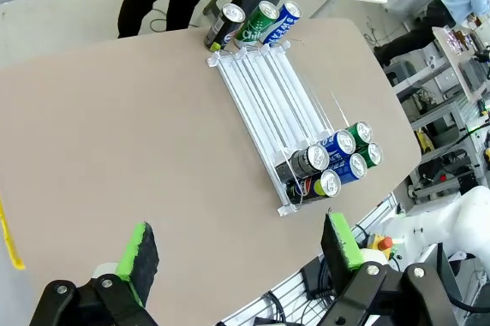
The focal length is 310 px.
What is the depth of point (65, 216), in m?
0.46
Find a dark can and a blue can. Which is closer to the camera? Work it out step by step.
Dark can: at (307, 161), depth ≈ 54.8 cm
Blue can: at (289, 13), depth ≈ 68.3 cm
Compare the depths: 54.8 < 68.3
Answer: dark can
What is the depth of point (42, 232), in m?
0.44
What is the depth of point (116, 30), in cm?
167.1
